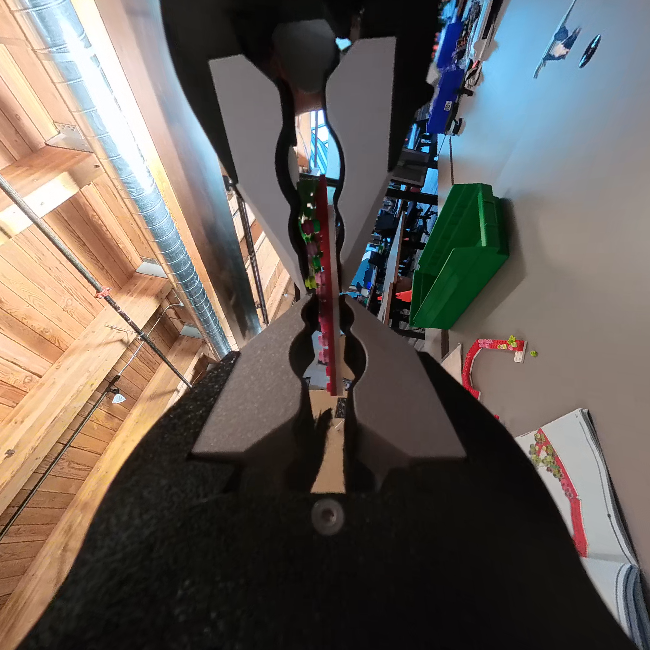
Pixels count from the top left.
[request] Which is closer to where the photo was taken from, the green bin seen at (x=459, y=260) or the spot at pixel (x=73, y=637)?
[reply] the spot at pixel (x=73, y=637)
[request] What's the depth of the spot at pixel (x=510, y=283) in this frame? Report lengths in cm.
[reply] 48.1 cm
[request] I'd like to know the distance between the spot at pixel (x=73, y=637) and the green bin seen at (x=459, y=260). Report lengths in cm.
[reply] 58.7 cm
